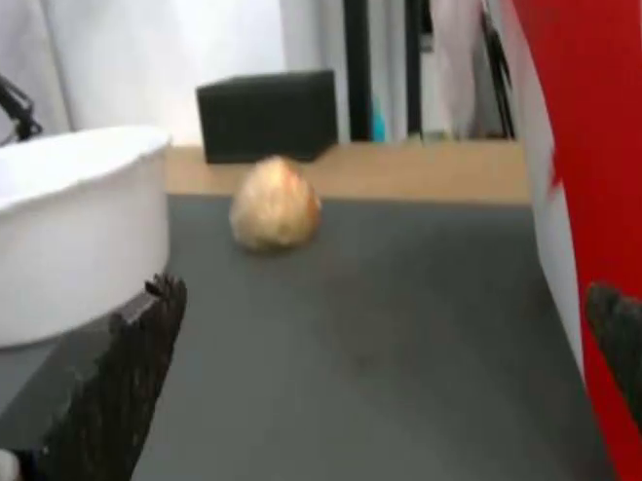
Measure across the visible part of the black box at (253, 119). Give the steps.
Actual span: about 22.1 cm
Edge pixels: (202, 123), (335, 113)
Span in the image = sqrt((335 - 202)^2 + (123 - 113)^2) = 133 px
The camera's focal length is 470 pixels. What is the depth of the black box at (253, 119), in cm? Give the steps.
Depth = focal length * actual span / span in the image = 470 * 22.1 / 133 = 78.1 cm
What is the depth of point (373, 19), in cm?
124.7
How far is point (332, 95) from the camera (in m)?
0.81
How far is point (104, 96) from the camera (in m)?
1.00
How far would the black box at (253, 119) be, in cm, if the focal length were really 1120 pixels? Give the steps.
Depth = focal length * actual span / span in the image = 1120 * 22.1 / 133 = 186.1 cm
